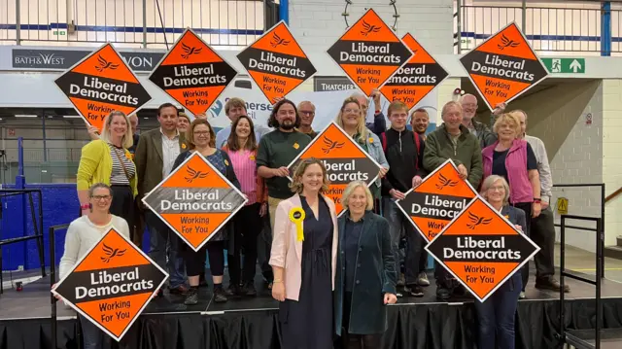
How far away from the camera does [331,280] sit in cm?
267

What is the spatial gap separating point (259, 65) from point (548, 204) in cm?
287

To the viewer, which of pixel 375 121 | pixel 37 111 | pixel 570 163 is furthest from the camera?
pixel 570 163

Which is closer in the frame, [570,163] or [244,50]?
[244,50]

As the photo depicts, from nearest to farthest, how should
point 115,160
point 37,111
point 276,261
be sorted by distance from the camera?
point 276,261 < point 115,160 < point 37,111

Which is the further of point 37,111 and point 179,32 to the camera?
point 179,32

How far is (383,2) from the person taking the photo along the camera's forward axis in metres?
7.55

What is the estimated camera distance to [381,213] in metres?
3.91

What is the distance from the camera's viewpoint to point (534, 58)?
14.7 ft

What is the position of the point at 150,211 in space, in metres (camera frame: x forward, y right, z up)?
(3.72, -1.32, -0.30)

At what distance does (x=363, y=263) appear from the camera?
2.70m

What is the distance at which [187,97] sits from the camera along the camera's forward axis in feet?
14.1

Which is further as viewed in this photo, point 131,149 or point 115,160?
point 131,149

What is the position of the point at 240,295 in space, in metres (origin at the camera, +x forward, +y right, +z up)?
(3.75, -0.58, -0.99)

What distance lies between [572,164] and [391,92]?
511 cm

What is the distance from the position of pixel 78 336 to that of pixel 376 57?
11.5 feet

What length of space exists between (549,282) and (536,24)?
6701mm

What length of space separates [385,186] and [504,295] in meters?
1.23

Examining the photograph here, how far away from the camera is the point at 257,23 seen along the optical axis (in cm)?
846

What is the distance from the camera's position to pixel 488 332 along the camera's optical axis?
3199 mm

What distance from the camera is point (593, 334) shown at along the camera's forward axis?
362cm

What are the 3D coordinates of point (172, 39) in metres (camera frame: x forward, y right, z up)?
(8.58, -2.61, 2.55)

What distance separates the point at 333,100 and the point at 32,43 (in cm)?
628
